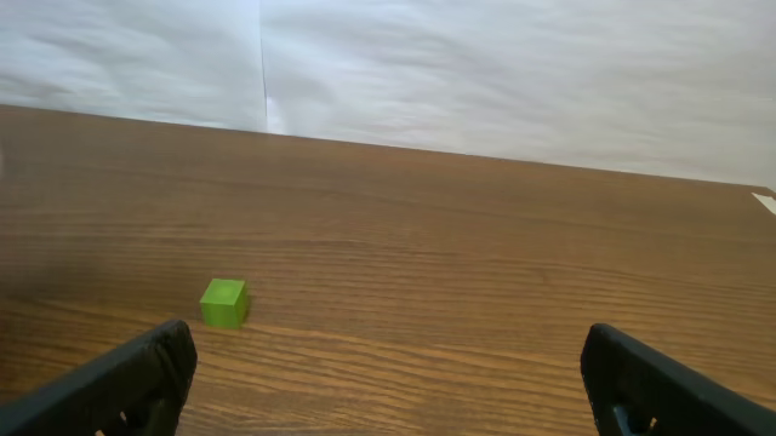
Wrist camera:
For the next grasp on the green cube, shift left or shift right? Answer: left
How far away from the viewer does the green cube sit? Measure in inches. Roughly is fine. Number only. Answer: 12
